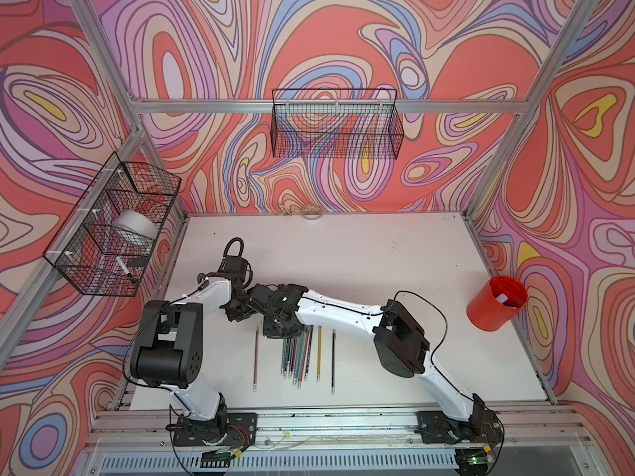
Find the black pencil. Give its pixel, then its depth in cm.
(333, 338), 89.6 cm
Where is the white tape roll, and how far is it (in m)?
(135, 221), 0.759 m
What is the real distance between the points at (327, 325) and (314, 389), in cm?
31.7
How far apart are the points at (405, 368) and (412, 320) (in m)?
0.090
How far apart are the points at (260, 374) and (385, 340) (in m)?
0.463
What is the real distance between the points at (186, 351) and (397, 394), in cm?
59.2
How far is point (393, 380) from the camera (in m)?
0.819
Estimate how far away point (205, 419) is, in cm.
62.6
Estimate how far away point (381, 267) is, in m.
1.071
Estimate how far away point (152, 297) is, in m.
1.043
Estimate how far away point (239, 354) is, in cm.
87.4
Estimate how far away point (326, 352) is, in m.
0.875
